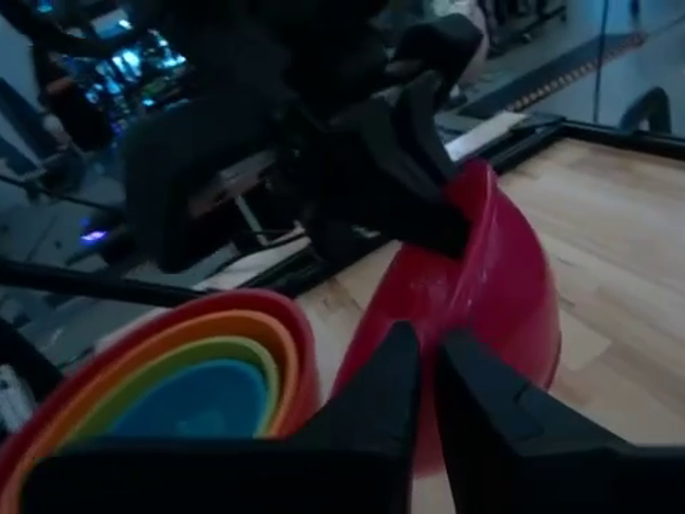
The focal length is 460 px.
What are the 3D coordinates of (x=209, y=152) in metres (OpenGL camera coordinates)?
(-0.038, 0.030, -0.138)

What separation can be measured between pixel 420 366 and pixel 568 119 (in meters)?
0.670

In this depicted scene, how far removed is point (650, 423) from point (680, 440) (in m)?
0.019

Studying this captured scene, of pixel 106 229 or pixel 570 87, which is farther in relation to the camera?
pixel 570 87

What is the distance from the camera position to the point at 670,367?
0.308 meters

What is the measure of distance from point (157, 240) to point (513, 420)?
4.95 inches

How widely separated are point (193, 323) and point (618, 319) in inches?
14.03

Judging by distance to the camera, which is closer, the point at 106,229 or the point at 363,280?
the point at 363,280

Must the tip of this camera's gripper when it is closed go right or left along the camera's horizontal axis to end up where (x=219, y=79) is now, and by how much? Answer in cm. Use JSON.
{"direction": "left", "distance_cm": 6.7}

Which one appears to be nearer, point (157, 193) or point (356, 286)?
point (157, 193)

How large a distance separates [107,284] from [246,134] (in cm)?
41.5

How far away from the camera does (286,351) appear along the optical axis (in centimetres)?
33.9

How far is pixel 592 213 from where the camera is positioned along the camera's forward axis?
477mm

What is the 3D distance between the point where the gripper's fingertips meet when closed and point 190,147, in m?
0.085

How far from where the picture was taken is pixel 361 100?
0.194m

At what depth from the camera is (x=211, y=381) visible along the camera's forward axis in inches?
15.26

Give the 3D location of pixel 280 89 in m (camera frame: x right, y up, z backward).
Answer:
(-0.023, 0.063, -0.176)

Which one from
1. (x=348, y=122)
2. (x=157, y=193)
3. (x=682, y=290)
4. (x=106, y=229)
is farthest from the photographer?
(x=106, y=229)

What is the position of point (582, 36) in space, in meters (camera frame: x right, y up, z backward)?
(1.892, 1.737, -3.500)

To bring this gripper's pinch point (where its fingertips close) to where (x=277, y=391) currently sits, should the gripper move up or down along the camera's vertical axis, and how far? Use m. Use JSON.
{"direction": "down", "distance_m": 0.074}

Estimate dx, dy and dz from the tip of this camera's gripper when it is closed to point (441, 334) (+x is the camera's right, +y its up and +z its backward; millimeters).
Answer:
(1, 3, 13)

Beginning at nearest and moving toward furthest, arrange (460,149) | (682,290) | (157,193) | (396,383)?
1. (396,383)
2. (157,193)
3. (682,290)
4. (460,149)

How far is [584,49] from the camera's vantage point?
10.751 ft

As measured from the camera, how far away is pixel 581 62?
3.067 meters

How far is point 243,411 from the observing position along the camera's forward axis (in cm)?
35.4

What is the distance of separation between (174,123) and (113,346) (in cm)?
33.7

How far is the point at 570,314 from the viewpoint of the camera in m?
0.382
